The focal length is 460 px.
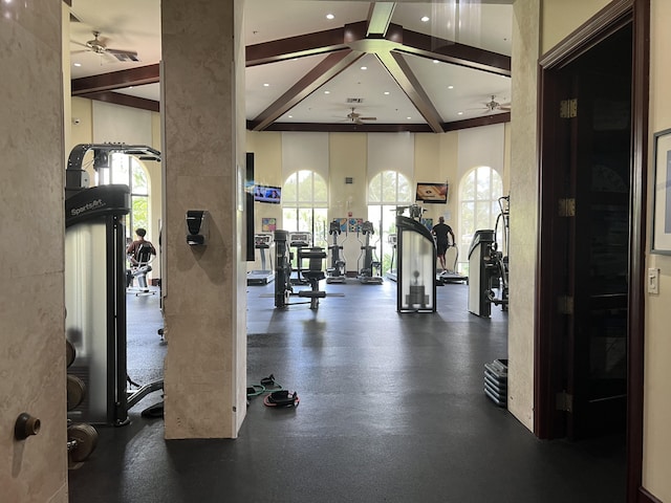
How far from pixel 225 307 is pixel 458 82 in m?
10.3

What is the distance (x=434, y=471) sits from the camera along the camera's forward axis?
8.41 ft

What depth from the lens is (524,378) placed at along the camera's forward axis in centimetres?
316

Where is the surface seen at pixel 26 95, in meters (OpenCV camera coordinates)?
(-0.82, -0.41, 1.21)

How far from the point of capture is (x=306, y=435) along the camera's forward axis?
9.91 feet

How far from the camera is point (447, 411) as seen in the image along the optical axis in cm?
344

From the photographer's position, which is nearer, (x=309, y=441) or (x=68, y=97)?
(x=309, y=441)

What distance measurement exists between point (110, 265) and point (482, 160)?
13.5m

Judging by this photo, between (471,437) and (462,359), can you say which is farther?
(462,359)

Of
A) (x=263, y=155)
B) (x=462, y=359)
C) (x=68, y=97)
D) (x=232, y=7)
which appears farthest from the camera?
(x=263, y=155)

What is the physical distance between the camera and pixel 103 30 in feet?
26.4

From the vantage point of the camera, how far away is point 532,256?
10.1ft

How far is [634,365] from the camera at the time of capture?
2051mm

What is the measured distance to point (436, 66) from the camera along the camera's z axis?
1027cm

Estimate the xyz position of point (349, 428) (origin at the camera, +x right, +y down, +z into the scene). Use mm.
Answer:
(97, 1211, 3141)

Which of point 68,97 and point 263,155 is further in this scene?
point 263,155

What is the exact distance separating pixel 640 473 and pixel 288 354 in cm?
358

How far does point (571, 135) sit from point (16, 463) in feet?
10.6

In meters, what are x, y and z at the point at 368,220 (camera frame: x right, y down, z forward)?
(1.11, -1.04, 15.38)

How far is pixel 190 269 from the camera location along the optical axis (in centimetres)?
292

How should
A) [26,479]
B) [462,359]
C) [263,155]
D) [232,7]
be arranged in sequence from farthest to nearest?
[263,155] > [462,359] > [232,7] > [26,479]

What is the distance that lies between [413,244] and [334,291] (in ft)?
11.3

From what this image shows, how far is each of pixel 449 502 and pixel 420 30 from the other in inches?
339
